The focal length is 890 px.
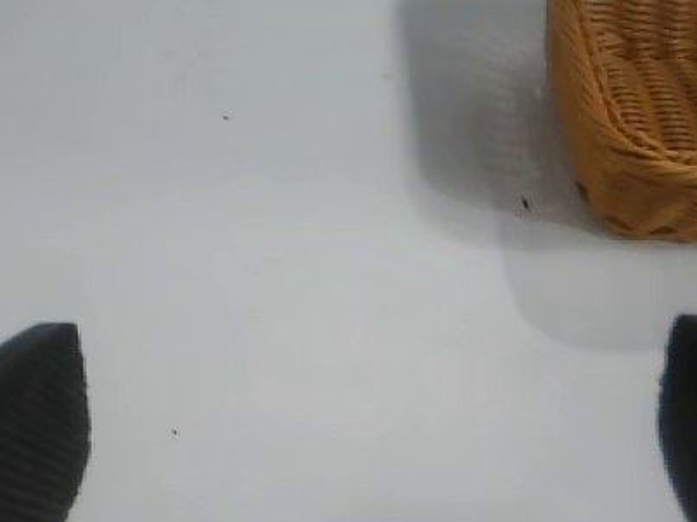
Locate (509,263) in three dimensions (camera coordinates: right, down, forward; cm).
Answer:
(8.3, 0.1, 45.4)

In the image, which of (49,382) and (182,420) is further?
(182,420)

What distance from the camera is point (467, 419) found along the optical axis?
0.406 m

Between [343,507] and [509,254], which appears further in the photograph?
[509,254]

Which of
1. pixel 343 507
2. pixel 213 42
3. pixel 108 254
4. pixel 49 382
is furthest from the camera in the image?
pixel 213 42

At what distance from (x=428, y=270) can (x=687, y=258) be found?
0.461 ft

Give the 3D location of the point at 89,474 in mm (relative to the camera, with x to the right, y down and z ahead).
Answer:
(-108, 88, 380)

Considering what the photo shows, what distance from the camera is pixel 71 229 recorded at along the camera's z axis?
442mm

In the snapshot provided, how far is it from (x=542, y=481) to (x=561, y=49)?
0.211m

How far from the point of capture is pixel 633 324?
43.9cm

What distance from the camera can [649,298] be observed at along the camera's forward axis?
448 millimetres

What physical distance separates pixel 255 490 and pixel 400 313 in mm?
107

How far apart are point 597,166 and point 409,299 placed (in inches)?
4.38

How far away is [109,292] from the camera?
1.394ft

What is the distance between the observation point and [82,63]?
50.2 centimetres

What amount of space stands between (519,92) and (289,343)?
21.7 centimetres

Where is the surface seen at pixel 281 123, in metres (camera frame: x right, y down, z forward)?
(-0.038, -0.077, 0.491)

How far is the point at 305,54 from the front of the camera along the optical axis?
52.2cm

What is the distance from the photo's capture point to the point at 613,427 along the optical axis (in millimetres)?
410

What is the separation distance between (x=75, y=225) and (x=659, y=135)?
319mm

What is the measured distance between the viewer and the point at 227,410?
0.399m

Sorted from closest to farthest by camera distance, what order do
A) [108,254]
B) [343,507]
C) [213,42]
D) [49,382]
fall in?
1. [49,382]
2. [343,507]
3. [108,254]
4. [213,42]

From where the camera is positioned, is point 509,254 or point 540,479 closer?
point 540,479
